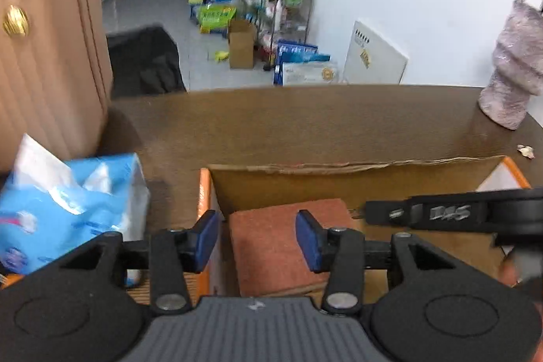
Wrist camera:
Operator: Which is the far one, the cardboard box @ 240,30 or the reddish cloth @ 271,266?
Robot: Looks like the cardboard box.
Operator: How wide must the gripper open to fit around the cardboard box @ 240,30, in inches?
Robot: I'd say 6.7 in.
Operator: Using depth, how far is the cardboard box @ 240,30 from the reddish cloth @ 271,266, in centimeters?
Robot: The distance is about 194.6 cm.
